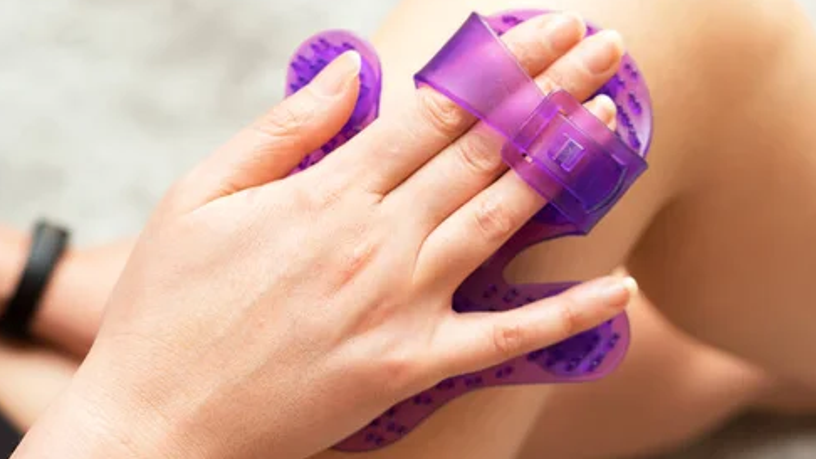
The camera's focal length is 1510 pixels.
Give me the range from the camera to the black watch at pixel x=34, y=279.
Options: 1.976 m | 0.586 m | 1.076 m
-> 0.586 m
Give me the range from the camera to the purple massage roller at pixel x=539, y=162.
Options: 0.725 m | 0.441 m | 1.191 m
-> 0.441 m
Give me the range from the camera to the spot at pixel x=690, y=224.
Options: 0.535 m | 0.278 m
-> 0.535 m
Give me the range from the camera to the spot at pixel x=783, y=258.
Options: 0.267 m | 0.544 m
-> 0.544 m
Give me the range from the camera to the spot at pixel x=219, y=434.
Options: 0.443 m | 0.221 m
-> 0.443 m
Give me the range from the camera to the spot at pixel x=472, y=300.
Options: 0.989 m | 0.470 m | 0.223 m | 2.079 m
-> 0.470 m
